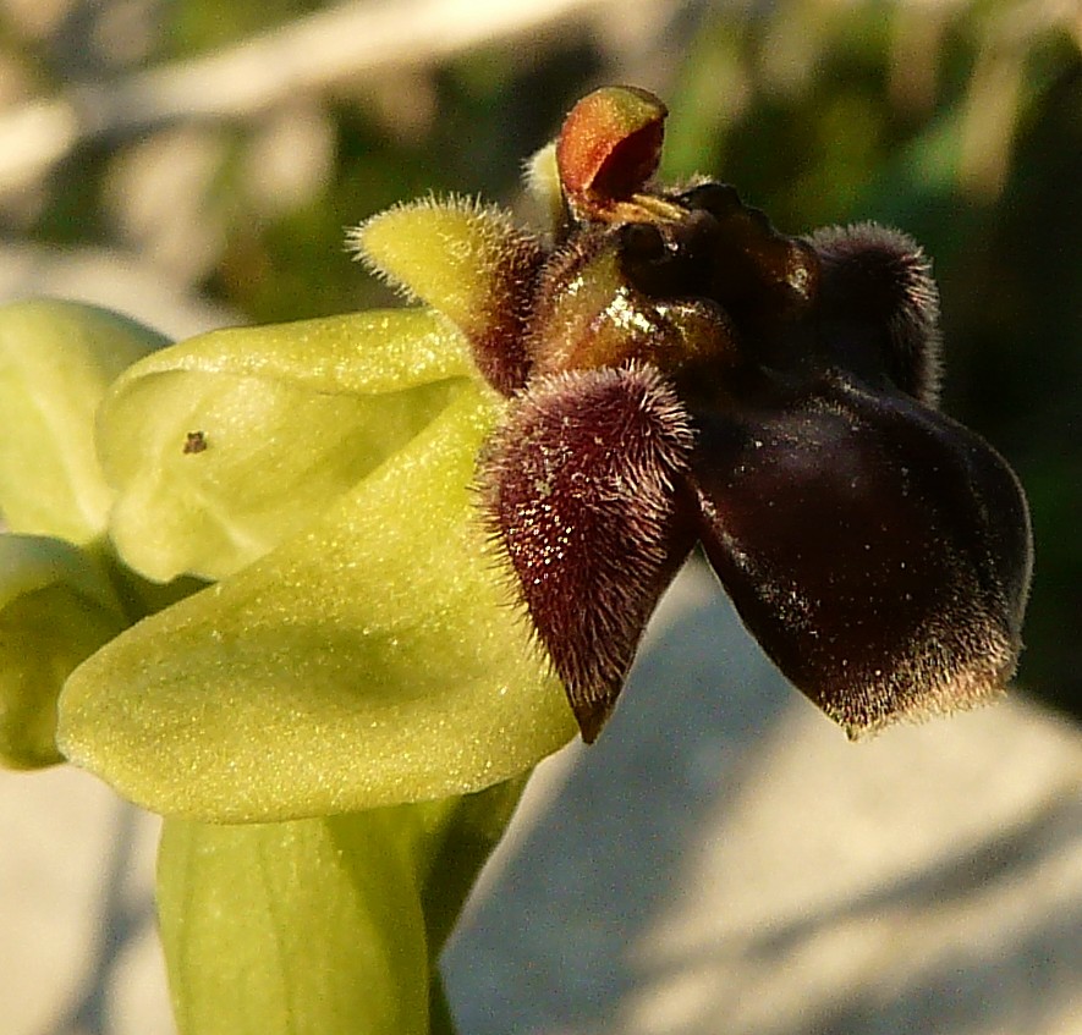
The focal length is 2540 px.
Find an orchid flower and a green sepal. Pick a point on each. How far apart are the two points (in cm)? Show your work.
Orchid flower: pixel (725, 429), depth ≈ 4.2 cm
Green sepal: pixel (334, 660), depth ≈ 4.4 cm
Gap across the image ≈ 0.8 cm
Depth gap = 4.4 - 4.2 = 0.2 cm
Total distance = sqrt(gap across the image^2 + depth gap^2) = sqrt(0.8^2 + 0.2^2) = 0.8 cm
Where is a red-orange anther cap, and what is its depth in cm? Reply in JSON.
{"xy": [609, 147], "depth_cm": 4.3}
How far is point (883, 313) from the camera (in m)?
0.04
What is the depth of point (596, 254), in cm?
4.3
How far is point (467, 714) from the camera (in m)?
0.04
